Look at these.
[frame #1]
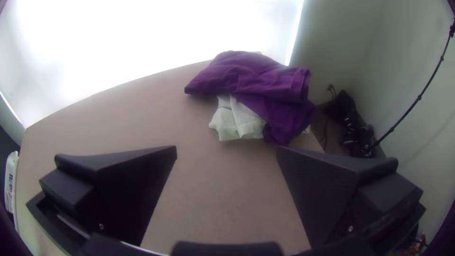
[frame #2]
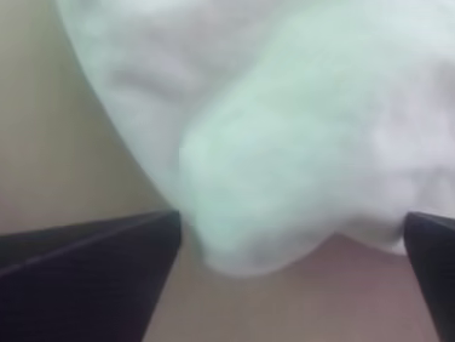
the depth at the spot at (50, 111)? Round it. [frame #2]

16 cm

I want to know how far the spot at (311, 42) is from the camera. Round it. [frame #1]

77 cm

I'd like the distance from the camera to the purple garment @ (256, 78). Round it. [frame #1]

32 cm

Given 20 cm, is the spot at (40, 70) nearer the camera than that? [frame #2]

Yes

